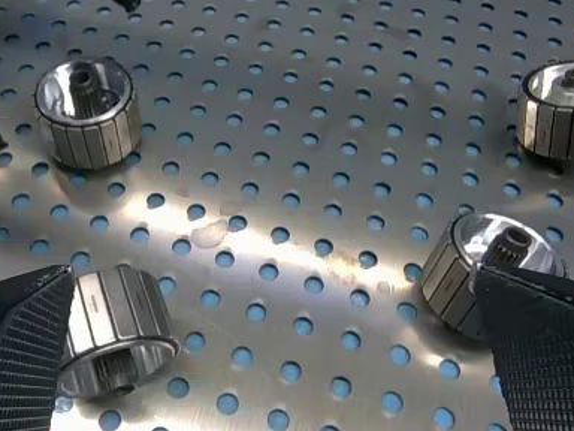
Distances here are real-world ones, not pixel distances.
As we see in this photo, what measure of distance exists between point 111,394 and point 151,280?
41 mm

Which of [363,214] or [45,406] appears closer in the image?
[45,406]

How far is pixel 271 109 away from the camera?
0.26 meters

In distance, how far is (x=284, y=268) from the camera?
0.701ft

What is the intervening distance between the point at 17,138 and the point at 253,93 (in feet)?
0.34

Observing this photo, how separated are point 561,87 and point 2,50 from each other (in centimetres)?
23.9

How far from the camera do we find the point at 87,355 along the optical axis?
0.14m

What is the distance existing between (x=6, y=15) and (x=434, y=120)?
208mm

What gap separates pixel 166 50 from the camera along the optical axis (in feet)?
0.90

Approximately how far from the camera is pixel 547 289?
0.09 m

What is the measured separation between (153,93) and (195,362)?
12.5 cm

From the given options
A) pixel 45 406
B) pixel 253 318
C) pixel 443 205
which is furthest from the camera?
pixel 443 205

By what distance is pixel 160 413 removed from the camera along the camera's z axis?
0.583 ft

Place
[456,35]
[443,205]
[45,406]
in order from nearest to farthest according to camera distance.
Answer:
[45,406] → [443,205] → [456,35]

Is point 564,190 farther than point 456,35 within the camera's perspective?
No

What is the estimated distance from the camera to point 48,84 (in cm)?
21.1

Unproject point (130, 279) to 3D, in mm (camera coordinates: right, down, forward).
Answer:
(-43, 18, 160)

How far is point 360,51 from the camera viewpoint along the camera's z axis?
0.29m

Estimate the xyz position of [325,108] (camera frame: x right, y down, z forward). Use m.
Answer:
(0.016, -0.047, 0.265)

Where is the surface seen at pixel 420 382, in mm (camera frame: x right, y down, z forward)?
(43, 54, 198)

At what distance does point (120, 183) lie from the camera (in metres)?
0.23

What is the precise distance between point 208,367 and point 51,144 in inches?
4.05

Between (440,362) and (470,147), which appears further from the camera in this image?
(470,147)
